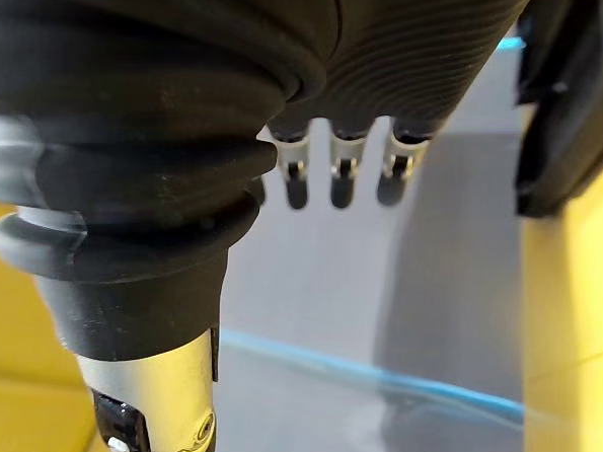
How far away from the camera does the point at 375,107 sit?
85mm

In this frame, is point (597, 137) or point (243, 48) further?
point (597, 137)

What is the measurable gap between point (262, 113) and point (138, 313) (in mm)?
50

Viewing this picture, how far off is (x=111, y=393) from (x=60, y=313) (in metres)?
0.025

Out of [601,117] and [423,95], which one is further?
[601,117]

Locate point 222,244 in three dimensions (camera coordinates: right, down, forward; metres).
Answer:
(-0.017, 0.004, 0.064)

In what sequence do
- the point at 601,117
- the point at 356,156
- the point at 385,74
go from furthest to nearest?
the point at 601,117, the point at 356,156, the point at 385,74

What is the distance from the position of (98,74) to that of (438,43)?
0.063m

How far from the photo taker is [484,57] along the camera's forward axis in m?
0.071

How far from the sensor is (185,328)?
7.3 centimetres

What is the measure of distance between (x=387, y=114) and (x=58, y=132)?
0.077 meters

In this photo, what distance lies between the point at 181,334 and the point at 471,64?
0.307 feet

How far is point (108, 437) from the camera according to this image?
81 millimetres

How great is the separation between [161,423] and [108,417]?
1.3 centimetres

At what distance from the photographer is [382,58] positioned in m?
0.068

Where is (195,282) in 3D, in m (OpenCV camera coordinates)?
(-0.024, 0.013, 0.068)

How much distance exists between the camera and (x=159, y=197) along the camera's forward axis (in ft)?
0.170

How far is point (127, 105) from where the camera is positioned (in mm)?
46

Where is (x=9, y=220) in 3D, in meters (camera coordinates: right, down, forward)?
(-0.054, -0.001, 0.057)

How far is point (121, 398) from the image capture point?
0.244ft

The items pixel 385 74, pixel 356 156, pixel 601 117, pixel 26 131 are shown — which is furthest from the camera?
pixel 601 117

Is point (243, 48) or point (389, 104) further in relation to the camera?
point (389, 104)

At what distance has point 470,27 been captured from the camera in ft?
0.205
